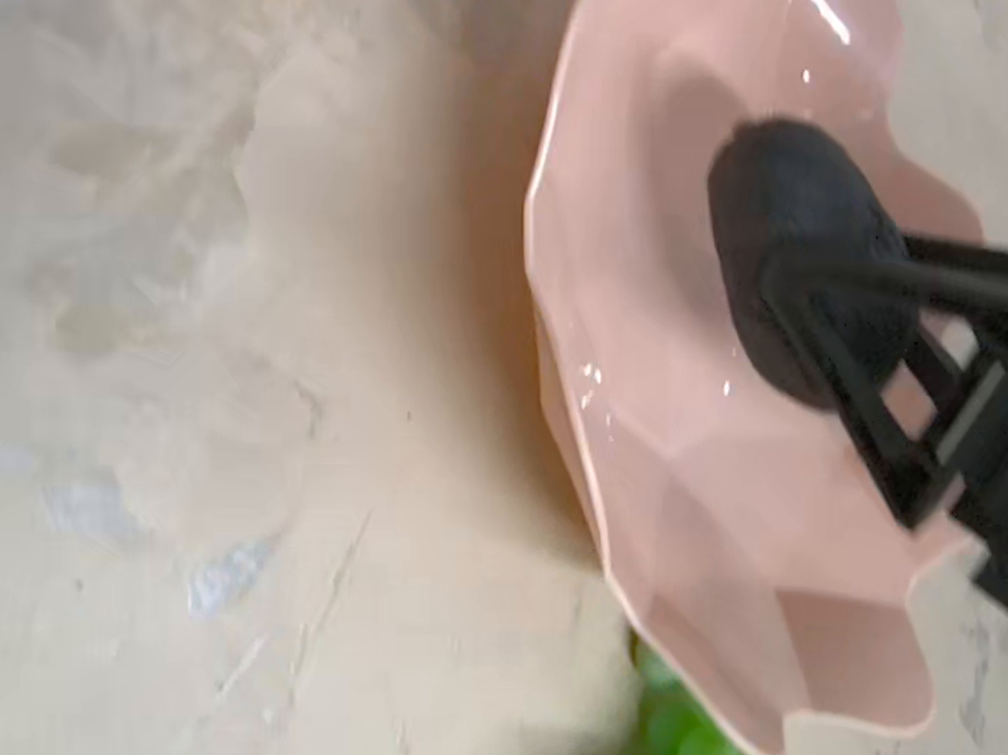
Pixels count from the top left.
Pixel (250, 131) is 0 mm above the tabletop.
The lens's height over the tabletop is 216 mm.
